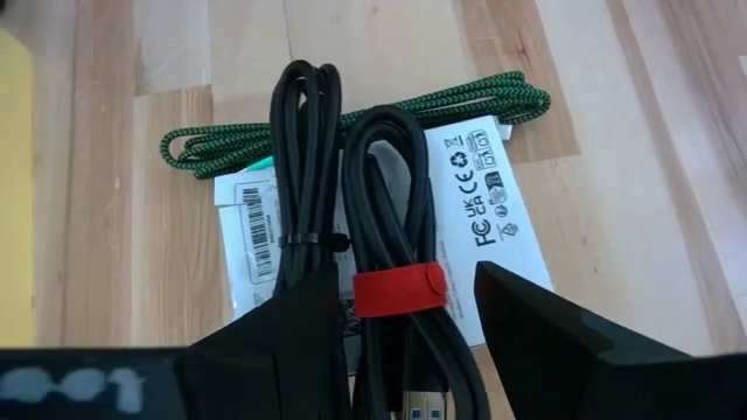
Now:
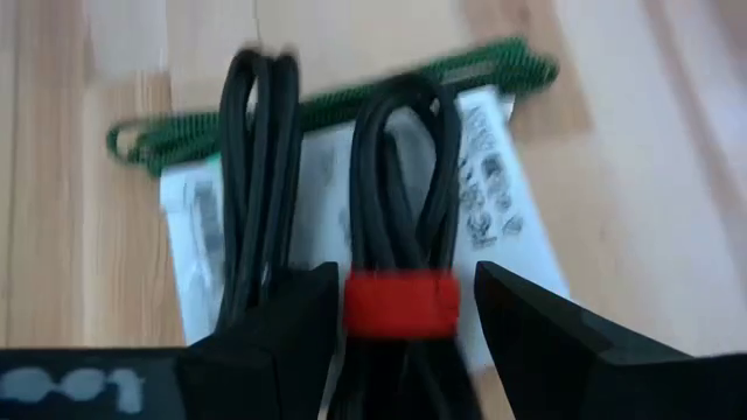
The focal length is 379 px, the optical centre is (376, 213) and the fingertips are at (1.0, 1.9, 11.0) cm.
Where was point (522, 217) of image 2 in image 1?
[515, 225]
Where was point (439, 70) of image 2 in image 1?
[446, 96]
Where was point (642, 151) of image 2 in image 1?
[620, 175]
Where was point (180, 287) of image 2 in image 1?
[230, 273]
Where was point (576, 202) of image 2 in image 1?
[562, 214]
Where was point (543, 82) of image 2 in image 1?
[537, 113]
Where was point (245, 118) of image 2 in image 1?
[298, 120]
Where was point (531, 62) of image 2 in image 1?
[526, 95]
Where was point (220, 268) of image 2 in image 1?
[264, 258]
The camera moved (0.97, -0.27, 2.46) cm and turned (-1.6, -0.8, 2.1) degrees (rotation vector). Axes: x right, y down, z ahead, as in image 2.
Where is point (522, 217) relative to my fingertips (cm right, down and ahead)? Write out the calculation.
Same point in image 1: (515, 225)
Lens distortion: small
Without the rotation = (515, 225) rotated by (1.6, 0.8, -2.1) degrees = (521, 209)
Shift in y = 209 − 217 = -8 px, too small to triangulate
Estimated depth ≈ 11.6 cm
Right of the camera = (x − centre x) × depth ÷ focal length = (522 − 376) × 11.6 ÷ 379 = 4.5 cm
Down from the camera = (y − centre y) × depth ÷ focal length = (217 − 213) × 11.6 ÷ 379 = 0.1 cm
From the fingertips = (right, down, depth) − fingertips = (4.5, 0.1, 11.6) − (1.0, 1.9, 11.0) = (3.5, -1.8, 0.6) cm
If I closed now, would that point be between the fingertips? maybe
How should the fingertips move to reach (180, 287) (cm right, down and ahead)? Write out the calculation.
Same point in image 1: (230, 273)
Lens distortion: small
Without the rotation = (230, 273) rotated by (1.6, 0.8, -2.1) degrees = (239, 267)
Shift in x = 239 − 180 = 59 px
Pixels from centre = 239 − 376 = -137 px
Depth = (focal length × move right − pixels from centre × move ahead) ÷ shift = (379 × 0.97 − (-137) × 2.46) ÷ 59 = (367.63 − (-337.02)) ÷ 59 = 704.65 ÷ 59 = 11.9 cm
Right of the camera = (x − centre x) × depth ÷ focal length = (180 − 376) × 11.9 ÷ 379 = -6.2 cm
Down from the camera = (y − centre y) × depth ÷ focal length = (287 − 213) × 11.9 ÷ 379 = 2.3 cm
From the fingertips = (right, down, depth) − fingertips = (-6.2, 2.3, 11.9) − (1.0, 1.9, 11.0) = (-7.2, 0.4, 0.9) cm
If I closed now, would that point be between the fingertips? no
